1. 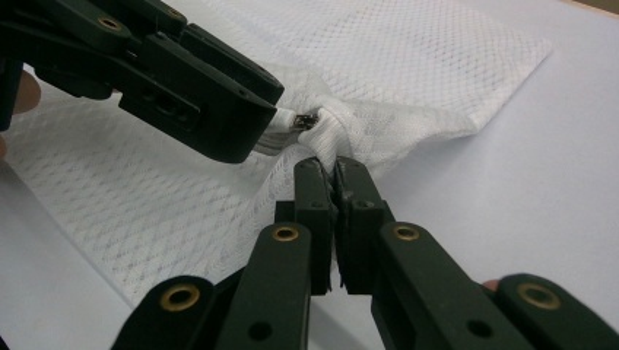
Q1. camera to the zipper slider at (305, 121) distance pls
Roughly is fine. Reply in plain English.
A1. Around 115 millimeters.

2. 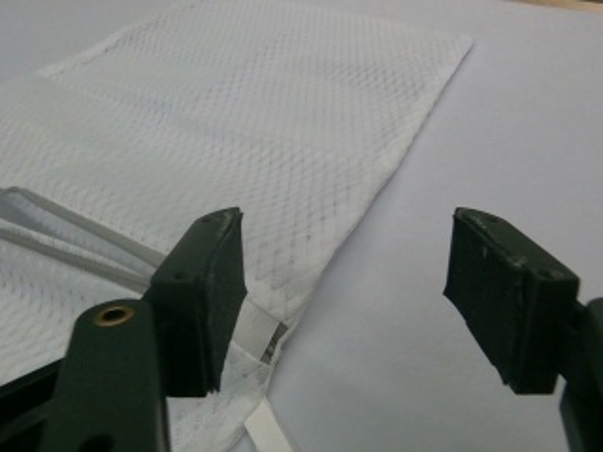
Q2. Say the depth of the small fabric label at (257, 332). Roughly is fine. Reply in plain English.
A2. Roughly 160 millimeters from the viewpoint.

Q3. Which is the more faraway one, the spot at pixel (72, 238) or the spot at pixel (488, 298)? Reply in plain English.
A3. I think the spot at pixel (72, 238).

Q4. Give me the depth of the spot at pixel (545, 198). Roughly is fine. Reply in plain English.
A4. Close to 194 millimeters.

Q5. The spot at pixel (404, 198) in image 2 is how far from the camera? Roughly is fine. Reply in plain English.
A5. About 205 millimeters.

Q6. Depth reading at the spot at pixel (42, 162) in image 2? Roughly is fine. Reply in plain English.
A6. Around 252 millimeters.

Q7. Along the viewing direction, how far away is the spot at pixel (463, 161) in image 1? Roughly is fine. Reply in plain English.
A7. Estimated at 185 millimeters.

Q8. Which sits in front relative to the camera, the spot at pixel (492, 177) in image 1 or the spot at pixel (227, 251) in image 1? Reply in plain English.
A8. It's the spot at pixel (227, 251) in image 1.

